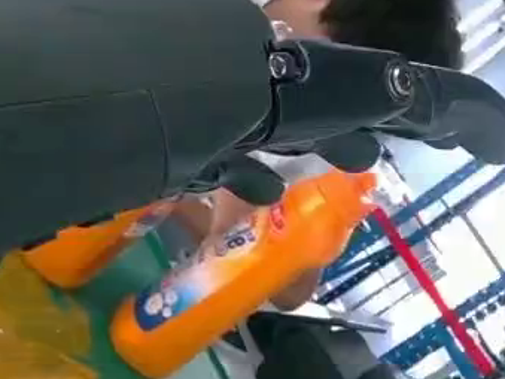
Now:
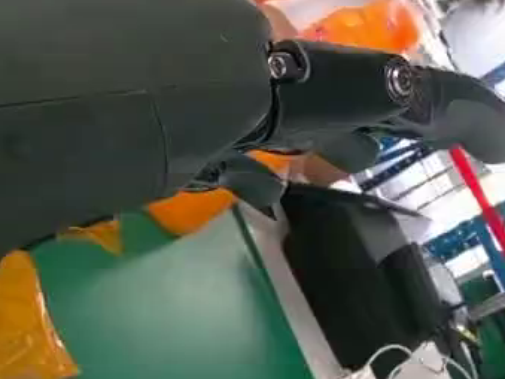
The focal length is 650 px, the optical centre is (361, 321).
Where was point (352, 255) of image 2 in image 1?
out of view
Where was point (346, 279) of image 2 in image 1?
out of view
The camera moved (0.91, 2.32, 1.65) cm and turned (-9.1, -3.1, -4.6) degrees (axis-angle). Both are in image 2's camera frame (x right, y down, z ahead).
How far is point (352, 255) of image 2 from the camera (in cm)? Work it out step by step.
Match in image 1: out of view, so can't triangulate
Depth by eye ~ 80.6 cm
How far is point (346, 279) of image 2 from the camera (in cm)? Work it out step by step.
Match in image 1: out of view, so can't triangulate
Depth by eye ~ 80.3 cm
